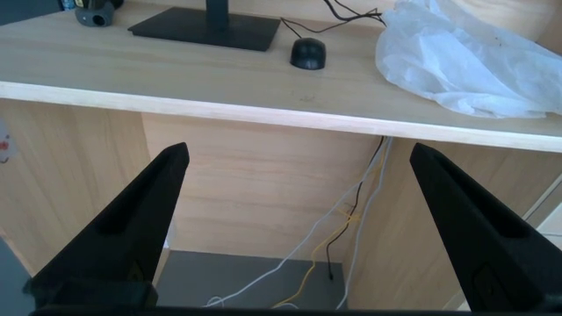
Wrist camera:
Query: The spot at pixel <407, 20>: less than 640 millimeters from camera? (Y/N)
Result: Y
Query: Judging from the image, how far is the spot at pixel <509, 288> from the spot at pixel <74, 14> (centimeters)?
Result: Close to 71.9 centimeters.
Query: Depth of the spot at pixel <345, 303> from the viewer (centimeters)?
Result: 109.9 centimeters from the camera.
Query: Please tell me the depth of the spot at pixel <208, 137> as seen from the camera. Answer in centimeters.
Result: Somewhere near 87.7 centimeters.
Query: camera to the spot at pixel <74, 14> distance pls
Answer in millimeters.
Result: 542 millimeters.
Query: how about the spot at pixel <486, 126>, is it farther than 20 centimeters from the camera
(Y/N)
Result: Y
